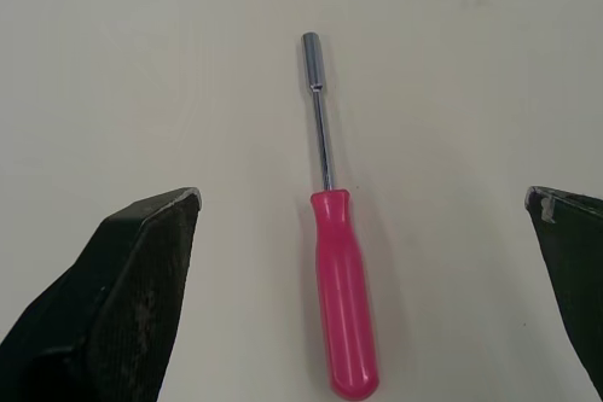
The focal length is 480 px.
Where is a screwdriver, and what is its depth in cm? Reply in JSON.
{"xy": [345, 301], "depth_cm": 19.1}
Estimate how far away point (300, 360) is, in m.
0.200
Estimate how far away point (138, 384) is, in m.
0.068
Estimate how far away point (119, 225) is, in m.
0.074
